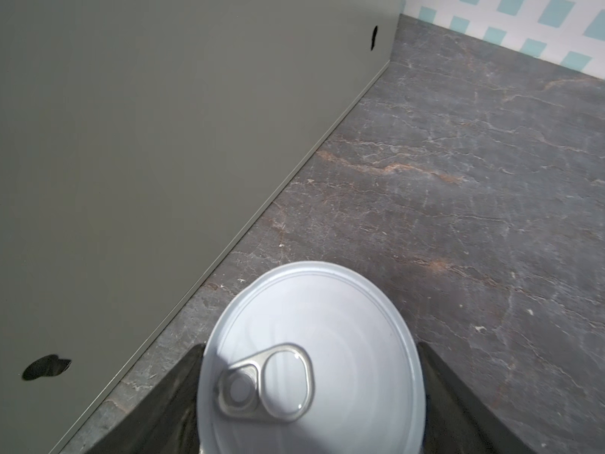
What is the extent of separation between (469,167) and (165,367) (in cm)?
34.9

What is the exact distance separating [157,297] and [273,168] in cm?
14.3

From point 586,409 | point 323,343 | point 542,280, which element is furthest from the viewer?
point 542,280

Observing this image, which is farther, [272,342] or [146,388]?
[146,388]

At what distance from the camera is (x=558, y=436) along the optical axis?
0.572 ft

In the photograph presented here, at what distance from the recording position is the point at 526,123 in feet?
0.992

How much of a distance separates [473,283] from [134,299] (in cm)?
27.2

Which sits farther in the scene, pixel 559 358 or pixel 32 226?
pixel 559 358

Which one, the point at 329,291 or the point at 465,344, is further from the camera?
the point at 465,344

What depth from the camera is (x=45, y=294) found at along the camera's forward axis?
0.437ft

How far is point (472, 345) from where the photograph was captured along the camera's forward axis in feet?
0.664

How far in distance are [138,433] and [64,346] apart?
0.133 meters

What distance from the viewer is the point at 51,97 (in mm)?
100

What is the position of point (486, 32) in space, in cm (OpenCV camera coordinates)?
(31.4, -30.9, 40.8)

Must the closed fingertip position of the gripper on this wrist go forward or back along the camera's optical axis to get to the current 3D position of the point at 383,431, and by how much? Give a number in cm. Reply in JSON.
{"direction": "back", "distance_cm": 1.8}

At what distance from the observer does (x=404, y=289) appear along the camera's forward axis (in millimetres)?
225

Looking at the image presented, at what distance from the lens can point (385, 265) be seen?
23.7cm

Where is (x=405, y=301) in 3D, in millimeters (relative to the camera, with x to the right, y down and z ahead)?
(90, 60, 221)

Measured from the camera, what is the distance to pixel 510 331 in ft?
0.671

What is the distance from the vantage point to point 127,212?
5.86 inches

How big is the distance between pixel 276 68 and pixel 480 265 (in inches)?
9.35

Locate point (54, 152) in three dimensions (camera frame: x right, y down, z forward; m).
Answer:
(-0.104, -0.029, 0.109)

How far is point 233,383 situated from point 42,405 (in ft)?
0.526

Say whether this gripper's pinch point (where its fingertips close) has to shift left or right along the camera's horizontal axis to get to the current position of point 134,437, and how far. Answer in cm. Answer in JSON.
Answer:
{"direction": "left", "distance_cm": 4.3}

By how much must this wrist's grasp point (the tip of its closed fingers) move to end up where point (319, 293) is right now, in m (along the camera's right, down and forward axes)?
(0.005, -0.022, 0.005)

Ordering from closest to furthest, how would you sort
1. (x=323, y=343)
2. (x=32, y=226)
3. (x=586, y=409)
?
(x=323, y=343)
(x=32, y=226)
(x=586, y=409)

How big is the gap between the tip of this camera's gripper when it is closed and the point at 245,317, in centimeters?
2.8
